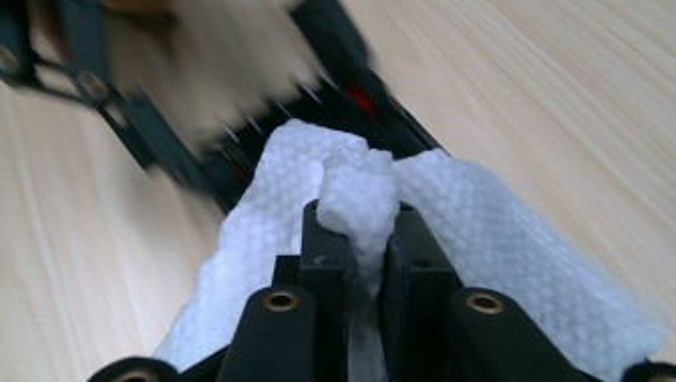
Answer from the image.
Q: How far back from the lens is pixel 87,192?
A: 16.2 cm.
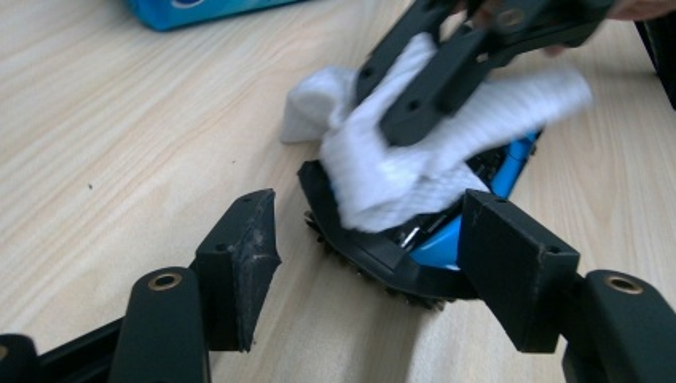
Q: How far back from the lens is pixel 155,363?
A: 4.5 cm.
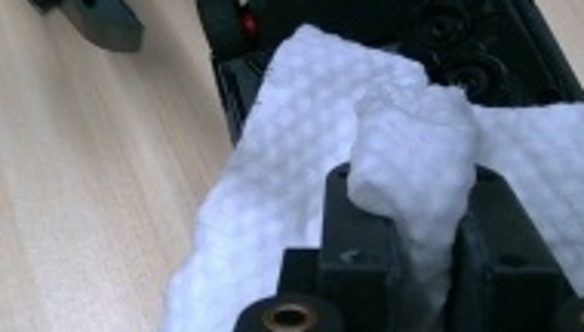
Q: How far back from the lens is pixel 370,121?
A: 8.8 cm.
